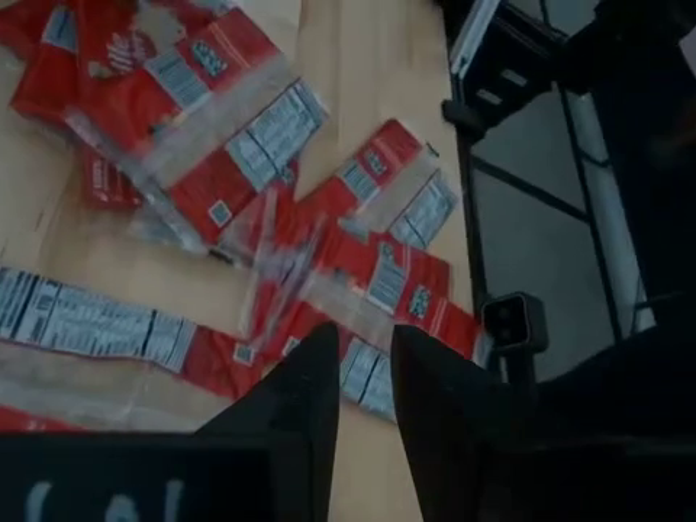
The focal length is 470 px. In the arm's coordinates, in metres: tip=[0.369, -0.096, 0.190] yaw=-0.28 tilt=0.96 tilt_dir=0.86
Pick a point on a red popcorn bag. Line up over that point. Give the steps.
Red popcorn bag: at (45, 92)
Spot straight below the gripper: (167, 446)
Error right in the picture ≈ -0.107 m
Error up in the picture ≈ 0.180 m
Picture right, in the arm's axes = (cos(yaw), sin(yaw)) = (cos(-0.28), sin(-0.28)) = (0.961, -0.276)
Picture up, in the arm's axes = (-sin(yaw), cos(yaw)) = (0.276, 0.961)
Move = error right · picture right + error up · picture up = -0.107 · (0.961, -0.276) + 0.180 · (0.276, 0.961) = (-0.053, 0.203) m
New position = tip + move = (0.369, -0.096) + (-0.053, 0.203) = (0.316, 0.107) m
Length of the move = √((-0.053)² + 0.203²) = 0.210 m
Already lined up (within 0.02 m)? 0.210 ≥ 0.02, so no
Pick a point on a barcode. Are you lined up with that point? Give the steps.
Barcode: at (174, 74)
Spot straight below the gripper: (167, 446)
Error right in the picture ≈ -0.044 m
Error up in the picture ≈ 0.196 m
Picture right, in the arm's axes = (cos(yaw), sin(yaw)) = (cos(-0.28), sin(-0.28)) = (0.961, -0.276)
Picture up, in the arm's axes = (-sin(yaw), cos(yaw)) = (0.276, 0.961)
Move = error right · picture right + error up · picture up = -0.044 · (0.961, -0.276) + 0.196 · (0.276, 0.961) = (0.012, 0.200) m
New position = tip + move = (0.369, -0.096) + (0.012, 0.200) = (0.381, 0.104) m
Length of the move = √(0.012² + 0.200²) = 0.200 m
Lined up (within 0.02 m)? 0.200 ≥ 0.02, so no
